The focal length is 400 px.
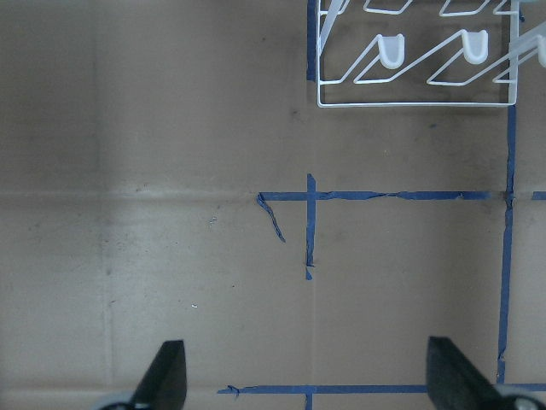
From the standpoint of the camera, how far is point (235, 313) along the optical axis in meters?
0.49

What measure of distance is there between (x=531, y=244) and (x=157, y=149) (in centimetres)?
46.7

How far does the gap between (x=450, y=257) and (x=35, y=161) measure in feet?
1.68

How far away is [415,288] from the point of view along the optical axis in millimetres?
485

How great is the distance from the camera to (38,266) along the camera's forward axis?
0.48 m

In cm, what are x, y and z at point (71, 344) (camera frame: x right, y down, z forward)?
(-25.2, 17.3, 48.9)

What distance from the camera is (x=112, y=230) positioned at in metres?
0.48

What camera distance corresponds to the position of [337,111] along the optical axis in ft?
1.54

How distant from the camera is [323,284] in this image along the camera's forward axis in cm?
48.5

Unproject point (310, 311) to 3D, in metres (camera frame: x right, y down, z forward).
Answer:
(0.043, 0.130, 0.487)

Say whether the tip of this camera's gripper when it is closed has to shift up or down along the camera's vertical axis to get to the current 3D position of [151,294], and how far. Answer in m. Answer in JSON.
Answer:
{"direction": "down", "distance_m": 0.051}

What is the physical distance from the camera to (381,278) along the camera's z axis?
19.07 inches

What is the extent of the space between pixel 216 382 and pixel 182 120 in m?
0.32

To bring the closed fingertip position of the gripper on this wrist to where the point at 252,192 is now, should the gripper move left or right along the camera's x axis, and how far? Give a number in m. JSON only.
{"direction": "left", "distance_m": 0.038}

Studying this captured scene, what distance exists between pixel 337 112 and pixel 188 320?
31.0 cm

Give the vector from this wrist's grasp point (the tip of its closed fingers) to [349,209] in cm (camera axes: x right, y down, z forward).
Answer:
(7.8, -5.2, 31.8)

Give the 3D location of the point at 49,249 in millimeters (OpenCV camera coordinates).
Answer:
(-274, 54, 481)

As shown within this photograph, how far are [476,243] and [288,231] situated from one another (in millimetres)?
229

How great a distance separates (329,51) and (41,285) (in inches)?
17.60

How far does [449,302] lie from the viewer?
0.49 metres

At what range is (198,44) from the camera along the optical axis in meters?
0.46

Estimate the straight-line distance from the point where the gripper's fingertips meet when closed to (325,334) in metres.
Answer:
0.35
